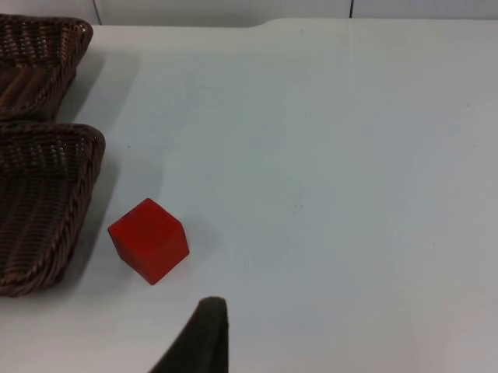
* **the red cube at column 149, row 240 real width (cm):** 6
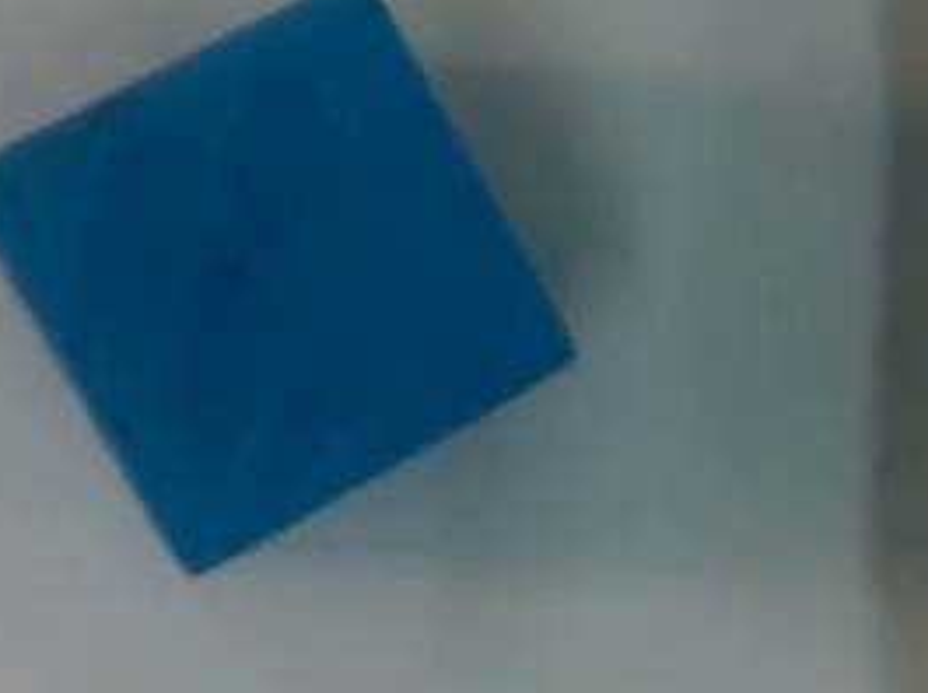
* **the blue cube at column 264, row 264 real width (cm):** 5
